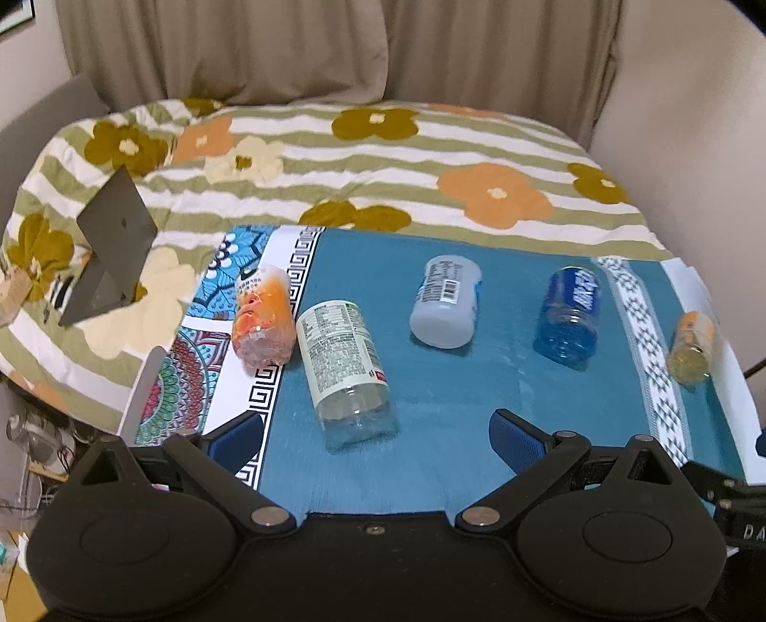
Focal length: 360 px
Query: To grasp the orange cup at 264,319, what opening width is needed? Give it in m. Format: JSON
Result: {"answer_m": 0.053}
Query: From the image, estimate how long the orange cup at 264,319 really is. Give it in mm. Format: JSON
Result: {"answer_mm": 92}
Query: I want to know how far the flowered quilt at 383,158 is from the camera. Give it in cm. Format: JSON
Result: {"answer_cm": 85.7}
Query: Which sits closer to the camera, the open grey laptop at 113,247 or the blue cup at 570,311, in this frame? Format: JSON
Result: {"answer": "blue cup"}
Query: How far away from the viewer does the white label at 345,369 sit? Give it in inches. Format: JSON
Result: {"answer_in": 10.3}
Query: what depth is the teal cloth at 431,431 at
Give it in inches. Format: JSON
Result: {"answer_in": 11.7}
